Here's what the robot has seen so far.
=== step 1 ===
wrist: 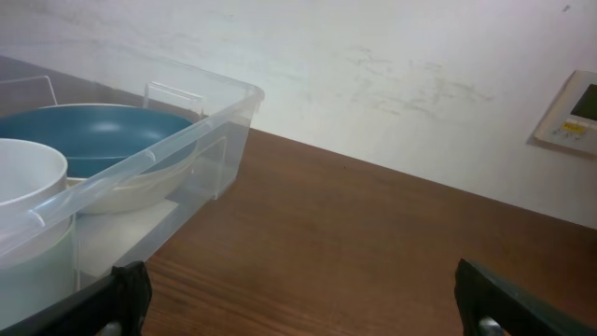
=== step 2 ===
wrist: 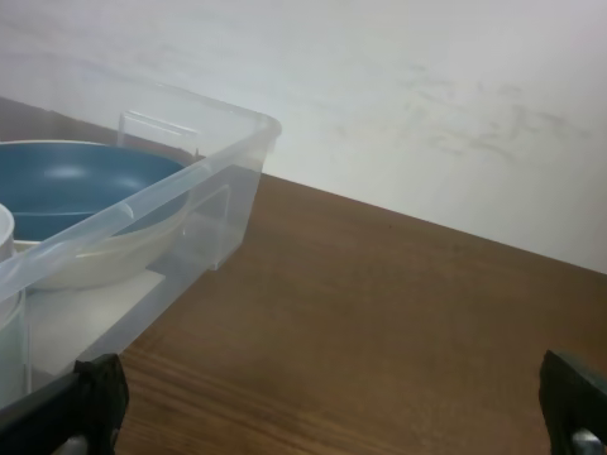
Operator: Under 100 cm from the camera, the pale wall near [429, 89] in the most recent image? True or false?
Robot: true
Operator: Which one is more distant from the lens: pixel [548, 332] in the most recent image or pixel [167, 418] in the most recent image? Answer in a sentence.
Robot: Checking pixel [548, 332] in the most recent image against pixel [167, 418] in the most recent image, the farther from the camera turns out to be pixel [548, 332] in the most recent image.
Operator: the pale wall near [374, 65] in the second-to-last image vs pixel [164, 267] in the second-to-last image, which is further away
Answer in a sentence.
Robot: Given the pale wall near [374, 65] in the second-to-last image and pixel [164, 267] in the second-to-last image, the farther one from the lens is the pale wall near [374, 65] in the second-to-last image.
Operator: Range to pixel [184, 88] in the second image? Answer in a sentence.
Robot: Relative to the camera, pixel [184, 88] in the second image sits at a depth of 63.0 cm.
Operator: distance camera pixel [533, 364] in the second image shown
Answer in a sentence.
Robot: Seen from the camera, pixel [533, 364] in the second image shown lies at a depth of 37.7 cm.
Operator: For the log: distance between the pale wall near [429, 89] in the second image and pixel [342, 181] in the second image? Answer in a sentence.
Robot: From the pale wall near [429, 89] in the second image to pixel [342, 181] in the second image it is 18.3 cm.
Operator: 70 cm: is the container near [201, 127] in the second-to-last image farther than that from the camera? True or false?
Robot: false
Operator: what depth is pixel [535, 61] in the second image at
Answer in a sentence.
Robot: The distance between the camera and pixel [535, 61] in the second image comes out to 50.6 cm.
